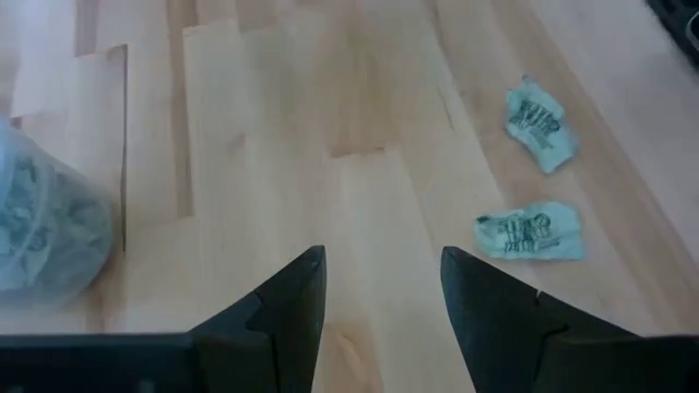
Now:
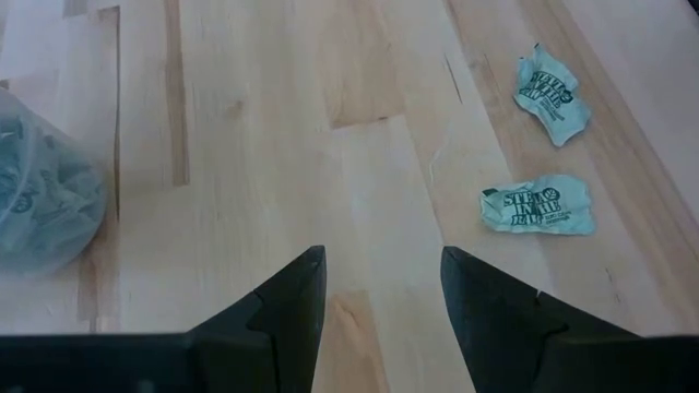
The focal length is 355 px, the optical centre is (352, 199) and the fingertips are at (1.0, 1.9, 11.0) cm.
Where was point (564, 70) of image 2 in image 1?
[551, 100]
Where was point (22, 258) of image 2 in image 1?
[35, 291]
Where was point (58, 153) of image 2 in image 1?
[68, 189]
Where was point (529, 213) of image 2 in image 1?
[521, 239]
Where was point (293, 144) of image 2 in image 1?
[294, 174]
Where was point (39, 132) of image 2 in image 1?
[51, 169]
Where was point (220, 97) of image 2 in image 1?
[222, 130]
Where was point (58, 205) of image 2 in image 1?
[68, 240]
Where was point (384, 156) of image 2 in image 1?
[382, 185]
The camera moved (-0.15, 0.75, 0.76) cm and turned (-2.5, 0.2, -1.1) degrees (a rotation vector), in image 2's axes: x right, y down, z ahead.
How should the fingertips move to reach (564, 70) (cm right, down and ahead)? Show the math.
In image 1: (551, 100)
Lens distortion: small
Corrected for the turn = (551, 100) rotated by (2.5, -0.2, 1.1) degrees = (554, 87)
Shift in y = 87 - 70 = 17 px
Pixels from centre = 87 - 199 = -112 px
Depth = (focal length * move down - pixels from centre * move ahead) / shift = (355 * 0.75 - (-112) * 0.76) / 17 = (266.25 - (-85.12)) / 17 = 351.37 / 17 = 20.7 cm
Right of the camera: about 12.5 cm
Down from the camera: about -7.6 cm
From the fingertips = (right, down, depth) - fingertips = (12.5, -7.6, 20.7) - (1.0, 1.9, 11.0) = (11.5, -9.5, 9.7) cm
Between the fingers? no
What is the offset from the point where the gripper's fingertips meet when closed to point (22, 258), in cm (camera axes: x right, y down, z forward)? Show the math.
In image 1: (35, 291)
Lens distortion: small, but there's too little parallax to triangulate reliably
Depth: about 16.4 cm
Right of the camera: about -15.5 cm
Down from the camera: about 2.7 cm
From the fingertips = (right, down, depth) - fingertips = (-15.5, 2.7, 16.4) - (1.0, 1.9, 11.0) = (-16.5, 0.8, 5.4) cm
Between the fingers? no
